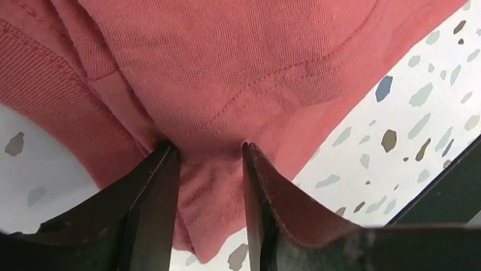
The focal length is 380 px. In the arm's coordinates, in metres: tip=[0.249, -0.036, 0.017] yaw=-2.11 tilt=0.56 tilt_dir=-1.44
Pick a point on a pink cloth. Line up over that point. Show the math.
Pink cloth: pixel (210, 1)
Going straight down, the gripper lands at: (210, 149)
Offset right in the picture ≈ 0.001 m
Offset up in the picture ≈ 0.059 m
Picture right, in the arm's axes = (cos(yaw), sin(yaw)) = (cos(-2.11), sin(-2.11)) = (-0.513, -0.858)
Picture up, in the arm's axes = (-sin(yaw), cos(yaw)) = (0.858, -0.513)
Move = offset right · picture right + offset up · picture up = 0.001 · (-0.513, -0.858) + 0.059 · (0.858, -0.513) = (0.050, -0.031) m
Target = tip + move = (0.249, -0.036) + (0.050, -0.031) = (0.299, -0.067) m
Distance to move = √(0.050² + (-0.031)²) = 0.059 m
Lined up before moving (within 0.02 m)? 0.059 ≥ 0.02, so no
